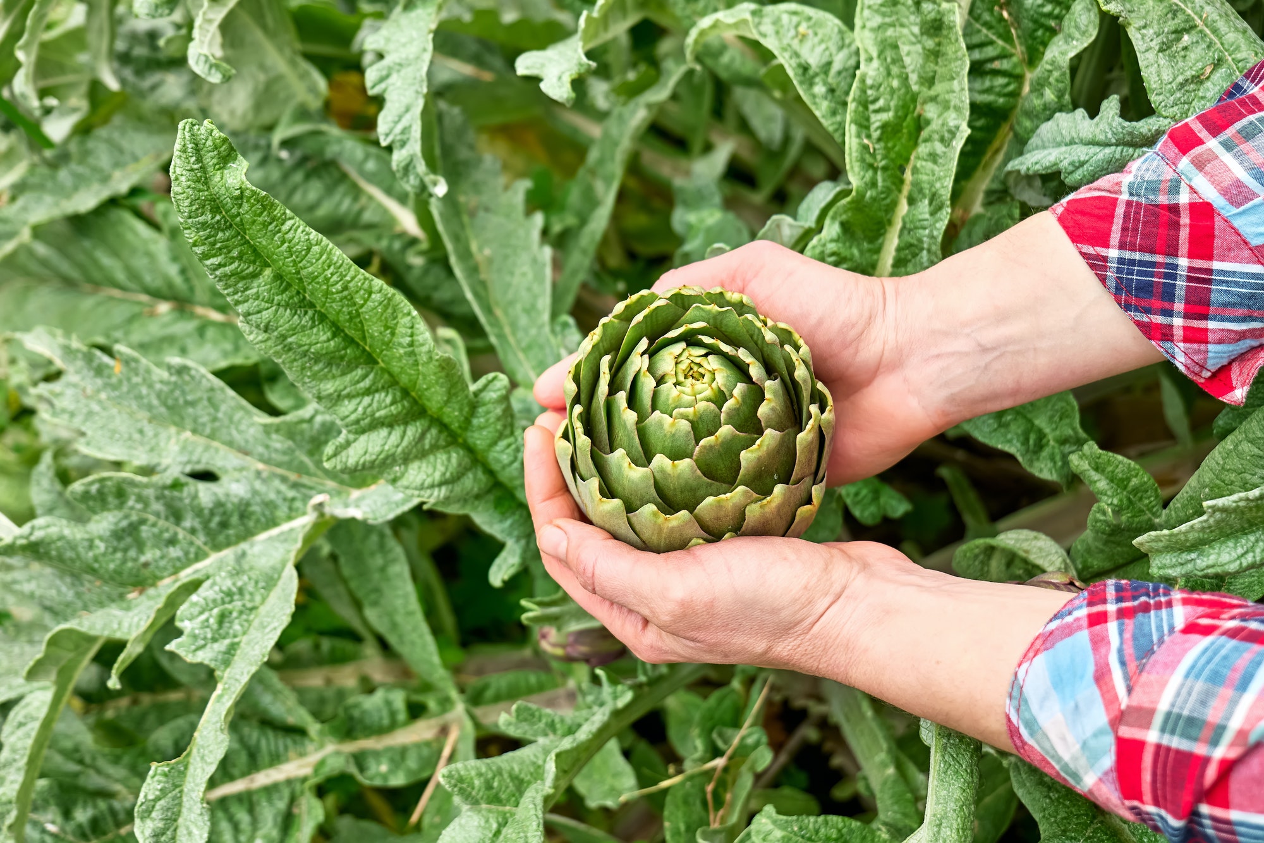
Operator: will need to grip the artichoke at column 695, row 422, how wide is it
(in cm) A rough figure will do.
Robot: 11
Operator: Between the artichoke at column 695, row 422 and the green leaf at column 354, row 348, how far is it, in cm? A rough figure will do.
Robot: 15
